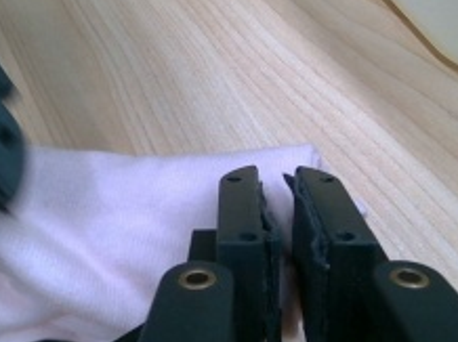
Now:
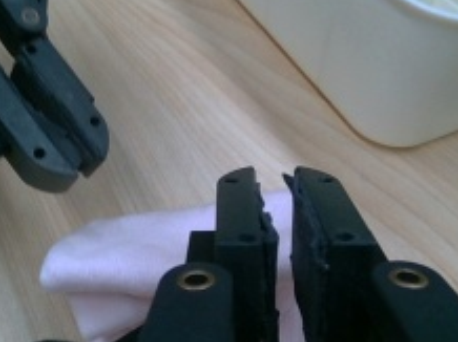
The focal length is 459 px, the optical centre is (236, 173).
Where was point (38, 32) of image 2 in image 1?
moved
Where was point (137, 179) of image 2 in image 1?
[156, 113]
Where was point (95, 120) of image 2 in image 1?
moved
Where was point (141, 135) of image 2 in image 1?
[161, 56]
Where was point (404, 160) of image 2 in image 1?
out of view
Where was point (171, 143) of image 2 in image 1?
[199, 67]
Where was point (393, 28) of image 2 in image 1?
out of view
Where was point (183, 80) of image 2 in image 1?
out of view
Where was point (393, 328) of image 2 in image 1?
on the gripper
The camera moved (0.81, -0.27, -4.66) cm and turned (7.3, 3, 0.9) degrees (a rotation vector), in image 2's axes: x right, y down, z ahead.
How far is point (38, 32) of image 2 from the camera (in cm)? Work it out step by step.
Same point in image 1: it moved, so can't triangulate
Depth by eye ≈ 13.7 cm
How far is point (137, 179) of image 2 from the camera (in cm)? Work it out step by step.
Same point in image 1: (156, 113)
Lens distortion: small
Without the rotation = (156, 113) rotated by (-7.3, -3, -0.9) degrees = (131, 173)
Parallax in x = 131 − 137 = -6 px, too small to triangulate
Depth by eye ≈ 20.0 cm
